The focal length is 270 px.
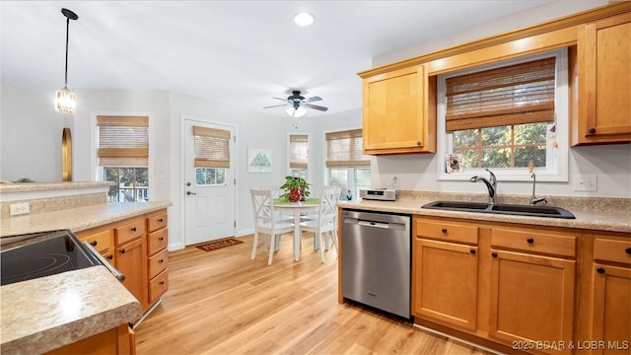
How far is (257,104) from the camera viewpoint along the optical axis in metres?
4.71

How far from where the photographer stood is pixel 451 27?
7.64 feet

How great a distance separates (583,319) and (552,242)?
16.9 inches

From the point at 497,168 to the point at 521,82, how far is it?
27.9 inches

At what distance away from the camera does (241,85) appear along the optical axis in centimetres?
378

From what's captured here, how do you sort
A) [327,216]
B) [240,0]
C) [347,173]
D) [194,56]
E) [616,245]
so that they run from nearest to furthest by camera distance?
[616,245] → [240,0] → [194,56] → [327,216] → [347,173]

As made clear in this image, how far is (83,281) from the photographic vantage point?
2.37ft

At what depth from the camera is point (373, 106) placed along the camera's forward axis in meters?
2.62

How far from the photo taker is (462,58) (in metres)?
2.17

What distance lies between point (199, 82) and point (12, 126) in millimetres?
2669

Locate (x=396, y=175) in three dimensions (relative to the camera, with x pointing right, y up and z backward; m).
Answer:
(0.83, 0.03, -2.75)

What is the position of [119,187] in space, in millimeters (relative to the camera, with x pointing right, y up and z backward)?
(-2917, -154, -4035)

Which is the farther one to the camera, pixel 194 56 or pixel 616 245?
pixel 194 56

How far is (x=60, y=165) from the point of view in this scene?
415 centimetres

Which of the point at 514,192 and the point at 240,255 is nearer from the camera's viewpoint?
the point at 514,192

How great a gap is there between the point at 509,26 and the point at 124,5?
2987 mm

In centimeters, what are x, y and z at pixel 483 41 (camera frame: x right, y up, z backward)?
(128, 103, -206)

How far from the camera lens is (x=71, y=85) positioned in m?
3.75

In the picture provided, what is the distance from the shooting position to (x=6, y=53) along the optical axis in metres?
2.83

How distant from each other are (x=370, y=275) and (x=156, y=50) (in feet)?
9.87

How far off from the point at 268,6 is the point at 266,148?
3.46m

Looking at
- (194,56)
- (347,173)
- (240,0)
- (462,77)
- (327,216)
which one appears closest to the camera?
(240,0)

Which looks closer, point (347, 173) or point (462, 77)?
point (462, 77)
